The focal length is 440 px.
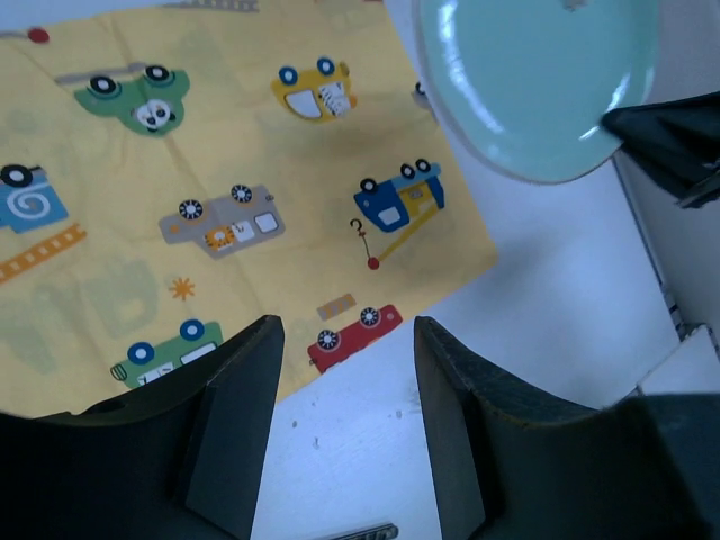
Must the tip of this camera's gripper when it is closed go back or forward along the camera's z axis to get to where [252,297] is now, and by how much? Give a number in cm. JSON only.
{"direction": "forward", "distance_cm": 24.6}

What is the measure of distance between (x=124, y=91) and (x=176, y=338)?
0.213m

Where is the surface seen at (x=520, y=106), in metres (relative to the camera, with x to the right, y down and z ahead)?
(0.107, -0.116, 0.298)

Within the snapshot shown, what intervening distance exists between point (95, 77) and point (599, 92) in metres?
0.400

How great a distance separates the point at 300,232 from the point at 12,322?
0.771 ft

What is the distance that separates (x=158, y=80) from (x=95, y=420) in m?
0.397

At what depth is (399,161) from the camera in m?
0.479

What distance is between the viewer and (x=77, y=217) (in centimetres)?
34.4

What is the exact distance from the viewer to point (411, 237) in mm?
474

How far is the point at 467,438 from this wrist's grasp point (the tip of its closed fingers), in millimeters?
79

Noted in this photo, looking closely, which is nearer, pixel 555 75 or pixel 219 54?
pixel 555 75

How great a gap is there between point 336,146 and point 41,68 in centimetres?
25.3

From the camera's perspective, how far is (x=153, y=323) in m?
0.359

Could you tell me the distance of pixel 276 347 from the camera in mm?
140

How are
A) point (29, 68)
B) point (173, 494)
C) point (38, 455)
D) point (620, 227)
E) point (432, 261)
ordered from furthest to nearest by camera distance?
point (620, 227) > point (432, 261) > point (29, 68) > point (173, 494) > point (38, 455)

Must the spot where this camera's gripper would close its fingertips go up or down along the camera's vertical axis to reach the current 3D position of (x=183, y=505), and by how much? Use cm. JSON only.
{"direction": "down", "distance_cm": 2.1}

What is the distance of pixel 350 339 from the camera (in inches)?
17.01

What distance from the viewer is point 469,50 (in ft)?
0.915

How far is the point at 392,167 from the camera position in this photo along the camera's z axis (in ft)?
1.556

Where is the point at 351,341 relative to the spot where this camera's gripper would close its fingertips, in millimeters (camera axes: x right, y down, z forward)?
(-6, 48, 283)

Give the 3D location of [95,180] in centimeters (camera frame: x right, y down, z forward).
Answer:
(-21.7, -7.7, 35.2)

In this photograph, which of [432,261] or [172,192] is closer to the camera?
[172,192]

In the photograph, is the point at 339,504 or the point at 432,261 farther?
the point at 432,261

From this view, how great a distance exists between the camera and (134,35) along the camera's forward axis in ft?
1.239

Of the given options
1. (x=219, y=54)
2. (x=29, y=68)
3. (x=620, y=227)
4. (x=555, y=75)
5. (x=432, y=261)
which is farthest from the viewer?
(x=620, y=227)

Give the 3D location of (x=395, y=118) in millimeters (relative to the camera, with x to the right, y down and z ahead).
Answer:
(35, -173, 483)

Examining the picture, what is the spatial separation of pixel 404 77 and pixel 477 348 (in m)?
0.317
